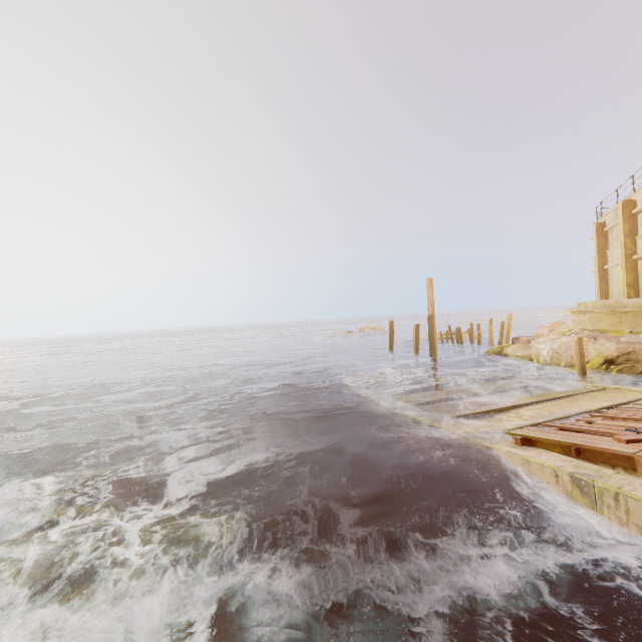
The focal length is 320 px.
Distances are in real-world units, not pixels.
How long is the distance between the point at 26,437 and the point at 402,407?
1400cm

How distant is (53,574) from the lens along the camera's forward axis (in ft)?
14.0

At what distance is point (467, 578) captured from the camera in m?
4.22

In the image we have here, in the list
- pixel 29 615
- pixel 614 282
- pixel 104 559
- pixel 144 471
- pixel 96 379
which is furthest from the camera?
pixel 96 379

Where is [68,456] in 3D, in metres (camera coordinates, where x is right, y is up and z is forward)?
(-7.89, -4.25, 10.04)

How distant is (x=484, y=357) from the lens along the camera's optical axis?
20.5 metres

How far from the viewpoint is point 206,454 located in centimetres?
927

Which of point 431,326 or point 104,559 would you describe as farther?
point 431,326

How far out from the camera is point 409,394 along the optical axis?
11.6 m

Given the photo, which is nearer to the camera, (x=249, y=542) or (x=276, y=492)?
(x=249, y=542)

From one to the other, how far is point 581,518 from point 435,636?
9.45ft

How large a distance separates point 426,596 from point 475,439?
343 cm

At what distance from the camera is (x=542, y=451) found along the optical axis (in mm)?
5730

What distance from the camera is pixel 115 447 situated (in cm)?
1056

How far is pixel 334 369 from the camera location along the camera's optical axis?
23.5m

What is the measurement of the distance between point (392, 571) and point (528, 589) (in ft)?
5.55

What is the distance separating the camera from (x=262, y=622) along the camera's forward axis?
3760 millimetres

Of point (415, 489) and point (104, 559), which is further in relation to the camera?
point (415, 489)

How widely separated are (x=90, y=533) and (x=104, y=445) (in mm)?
6652

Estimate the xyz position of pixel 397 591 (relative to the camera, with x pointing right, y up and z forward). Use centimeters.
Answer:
(99, -349, 414)

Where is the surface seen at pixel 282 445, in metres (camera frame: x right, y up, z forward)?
(-1.18, -3.83, 9.84)

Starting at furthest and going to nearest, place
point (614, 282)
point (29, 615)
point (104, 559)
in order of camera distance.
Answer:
point (614, 282) → point (104, 559) → point (29, 615)

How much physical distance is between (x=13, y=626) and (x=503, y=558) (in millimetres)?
6160
